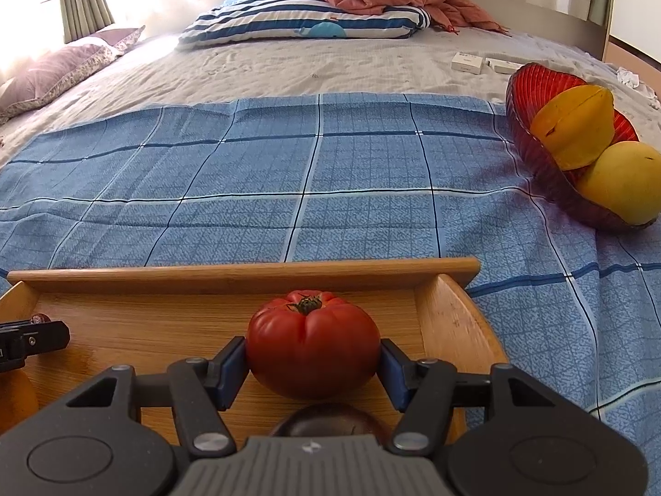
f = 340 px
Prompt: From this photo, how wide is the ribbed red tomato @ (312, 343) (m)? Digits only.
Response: 0.051

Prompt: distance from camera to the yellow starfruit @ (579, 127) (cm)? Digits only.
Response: 24.2

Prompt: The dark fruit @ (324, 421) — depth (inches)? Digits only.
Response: 4.7

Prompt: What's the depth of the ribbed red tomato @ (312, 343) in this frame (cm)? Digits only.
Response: 11.8

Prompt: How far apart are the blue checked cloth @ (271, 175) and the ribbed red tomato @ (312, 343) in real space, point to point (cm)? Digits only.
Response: 22.1

